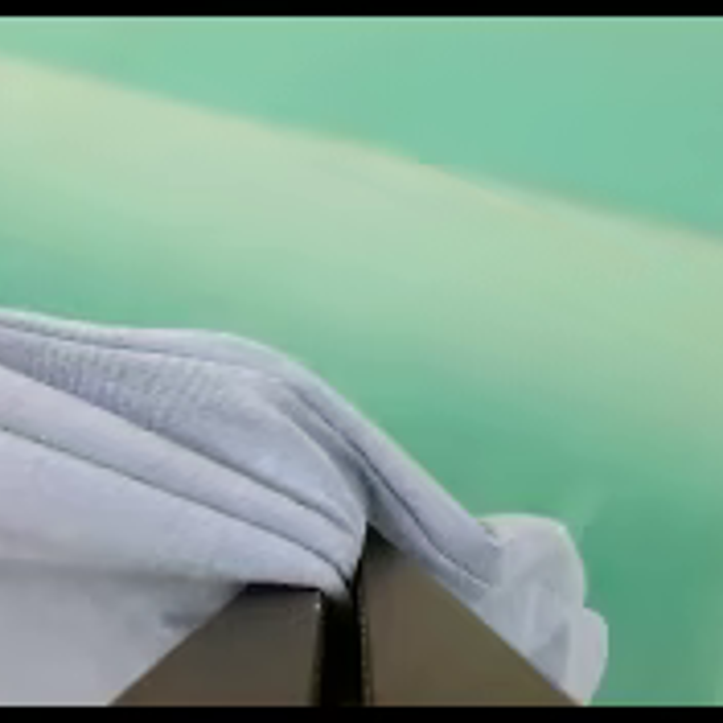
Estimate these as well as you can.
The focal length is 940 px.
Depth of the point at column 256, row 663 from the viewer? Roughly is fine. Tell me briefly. Around 110 mm.
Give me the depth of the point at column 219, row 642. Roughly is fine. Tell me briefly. Somewhere near 116 mm.
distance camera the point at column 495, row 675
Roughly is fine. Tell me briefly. 110 mm from the camera.
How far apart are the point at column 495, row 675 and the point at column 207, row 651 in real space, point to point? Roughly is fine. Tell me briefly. ~35 mm
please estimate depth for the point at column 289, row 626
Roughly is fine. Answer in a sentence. Its depth is about 121 mm.
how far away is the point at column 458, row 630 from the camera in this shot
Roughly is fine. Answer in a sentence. Its depth is about 122 mm.
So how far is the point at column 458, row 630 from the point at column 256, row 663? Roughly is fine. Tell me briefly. About 28 mm.
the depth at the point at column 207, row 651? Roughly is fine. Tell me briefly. About 113 mm.
